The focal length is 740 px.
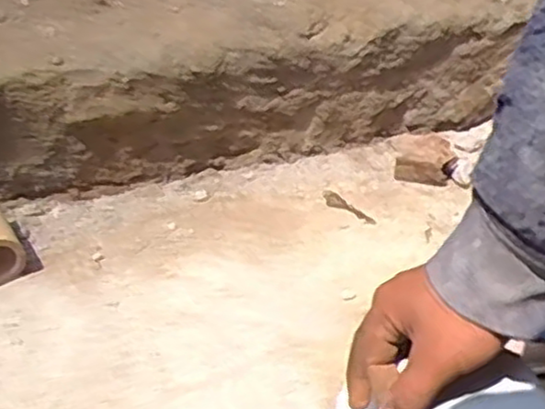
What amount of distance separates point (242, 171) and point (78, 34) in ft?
0.811

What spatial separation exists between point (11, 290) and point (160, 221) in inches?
6.92

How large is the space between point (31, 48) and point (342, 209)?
375 millimetres

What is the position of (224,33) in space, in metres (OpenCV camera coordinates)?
(-0.051, -0.182, 0.785)

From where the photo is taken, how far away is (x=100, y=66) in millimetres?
754

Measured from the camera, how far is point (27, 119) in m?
0.756

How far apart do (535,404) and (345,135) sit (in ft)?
1.770

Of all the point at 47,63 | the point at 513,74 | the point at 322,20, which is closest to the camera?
the point at 513,74

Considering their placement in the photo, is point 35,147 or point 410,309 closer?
point 410,309

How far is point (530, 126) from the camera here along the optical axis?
344 mm

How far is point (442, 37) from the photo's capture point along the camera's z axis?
87.6 centimetres

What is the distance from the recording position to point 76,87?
29.59 inches

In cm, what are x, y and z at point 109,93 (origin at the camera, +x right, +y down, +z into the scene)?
(-16.9, -11.6, 76.4)

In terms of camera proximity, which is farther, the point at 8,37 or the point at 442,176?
the point at 442,176

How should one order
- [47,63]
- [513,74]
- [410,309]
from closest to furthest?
[513,74]
[410,309]
[47,63]

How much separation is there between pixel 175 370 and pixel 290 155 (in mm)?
336

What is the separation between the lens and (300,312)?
2.366 ft

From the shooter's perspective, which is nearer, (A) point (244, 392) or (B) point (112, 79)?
(A) point (244, 392)

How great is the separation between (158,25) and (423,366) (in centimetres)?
54.0

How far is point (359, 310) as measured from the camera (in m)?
0.723

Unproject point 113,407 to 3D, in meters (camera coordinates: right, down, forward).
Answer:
(-0.136, 0.174, 0.627)

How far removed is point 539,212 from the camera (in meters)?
0.336

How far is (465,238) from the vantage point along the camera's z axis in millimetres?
370
